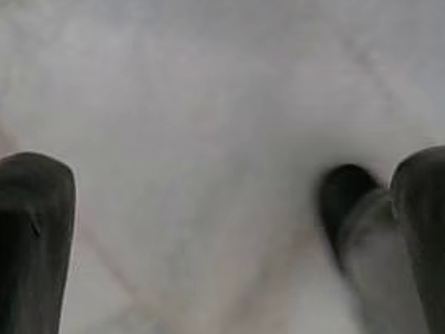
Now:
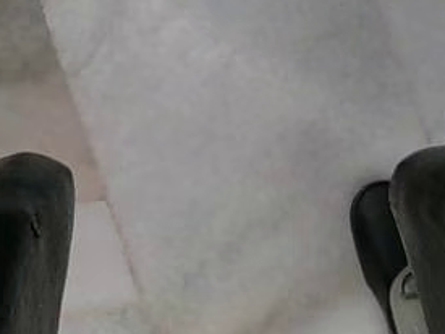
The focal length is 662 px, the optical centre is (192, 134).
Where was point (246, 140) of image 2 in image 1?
[180, 109]
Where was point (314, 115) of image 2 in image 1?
[236, 62]
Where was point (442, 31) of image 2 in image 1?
out of view
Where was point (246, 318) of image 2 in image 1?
[242, 279]
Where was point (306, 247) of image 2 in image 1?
[273, 190]
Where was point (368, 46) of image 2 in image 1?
out of view
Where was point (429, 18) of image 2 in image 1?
out of view
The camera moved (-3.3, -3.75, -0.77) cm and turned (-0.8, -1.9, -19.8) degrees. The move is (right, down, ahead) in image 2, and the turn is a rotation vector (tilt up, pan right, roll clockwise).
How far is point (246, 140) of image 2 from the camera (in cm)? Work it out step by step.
Match in image 1: (180, 109)
Lens distortion: small
Corrected for the turn = (180, 109) rotated by (0.8, 1.9, 19.8) degrees = (212, 101)
Shift in y = 101 - 140 = -39 px
Pixels from centre = 101 - 134 = -33 px
Depth = (focal length * move down - pixels from centre * move ahead) / shift = (662 * (-3.75) - (-33) * (-0.77)) / (-39) = (-2482.5 - 25.41) / (-39) = -2507.91 / (-39) = 64.3 cm
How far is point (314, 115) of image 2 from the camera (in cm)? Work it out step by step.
Match in image 1: (236, 62)
Lens distortion: small
Corrected for the turn = (236, 62) rotated by (0.8, 1.9, 19.8) degrees = (281, 76)
Shift in y = 76 - 115 = -39 px
Pixels from centre = 76 - 134 = -58 px
Depth = (focal length * move down - pixels from centre * move ahead) / shift = (662 * (-3.75) - (-58) * (-0.77)) / (-39) = (-2482.5 - 44.66) / (-39) = -2527.16 / (-39) = 64.8 cm
